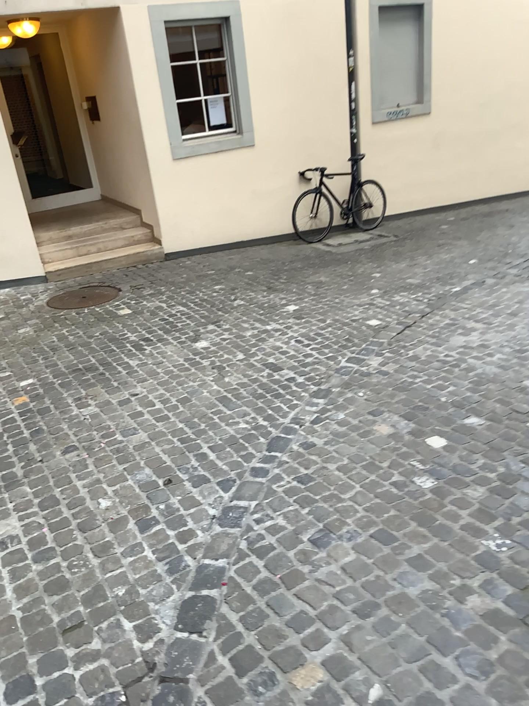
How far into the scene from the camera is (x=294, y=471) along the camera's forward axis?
2.80m

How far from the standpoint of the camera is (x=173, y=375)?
3.94 meters

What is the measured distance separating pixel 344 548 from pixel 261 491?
55 centimetres

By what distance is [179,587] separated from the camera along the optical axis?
2.13m

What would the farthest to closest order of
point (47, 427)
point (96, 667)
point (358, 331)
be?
point (358, 331) > point (47, 427) > point (96, 667)

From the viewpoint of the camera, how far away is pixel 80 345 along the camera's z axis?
460 centimetres

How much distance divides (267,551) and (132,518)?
2.11 feet

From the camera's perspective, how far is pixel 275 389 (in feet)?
12.0

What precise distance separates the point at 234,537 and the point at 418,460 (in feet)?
3.23

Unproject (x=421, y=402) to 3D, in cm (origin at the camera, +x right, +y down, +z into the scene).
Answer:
(91, 33, 337)

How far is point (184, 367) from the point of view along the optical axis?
4.05 meters

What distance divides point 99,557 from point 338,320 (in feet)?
9.80

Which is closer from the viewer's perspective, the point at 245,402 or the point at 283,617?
the point at 283,617

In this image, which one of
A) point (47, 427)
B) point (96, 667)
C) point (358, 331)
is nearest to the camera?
point (96, 667)

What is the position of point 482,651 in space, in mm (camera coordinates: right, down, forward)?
(649, 905, 1740)

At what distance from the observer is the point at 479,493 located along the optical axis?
2.49 m

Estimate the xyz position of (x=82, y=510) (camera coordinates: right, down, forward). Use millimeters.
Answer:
(-806, 735, 2617)

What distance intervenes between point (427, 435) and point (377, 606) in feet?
4.04

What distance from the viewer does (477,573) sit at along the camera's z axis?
6.72 feet

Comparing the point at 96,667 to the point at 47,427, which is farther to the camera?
the point at 47,427

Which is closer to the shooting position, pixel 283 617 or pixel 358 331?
pixel 283 617

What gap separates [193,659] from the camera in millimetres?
1839

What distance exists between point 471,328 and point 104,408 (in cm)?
274
